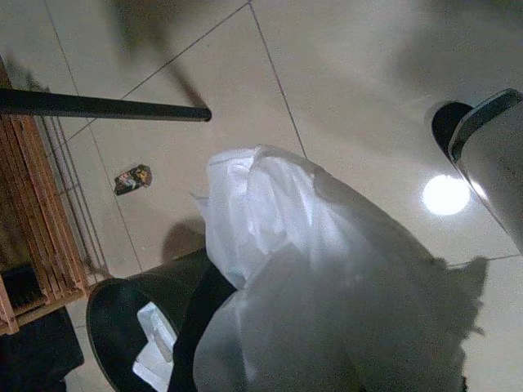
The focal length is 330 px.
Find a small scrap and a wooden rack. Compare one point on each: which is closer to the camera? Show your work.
Small scrap: at (131, 177), depth ≈ 83.2 cm
Wooden rack: at (32, 212), depth ≈ 94.2 cm
Comparison: 83.2 < 94.2
Answer: small scrap
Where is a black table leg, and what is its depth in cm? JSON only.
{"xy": [98, 105], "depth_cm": 44.3}
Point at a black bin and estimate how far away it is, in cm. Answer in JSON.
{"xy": [114, 319], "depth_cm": 70.3}
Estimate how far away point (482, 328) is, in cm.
52.8
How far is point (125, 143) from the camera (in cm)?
84.8
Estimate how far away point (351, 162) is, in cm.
58.0
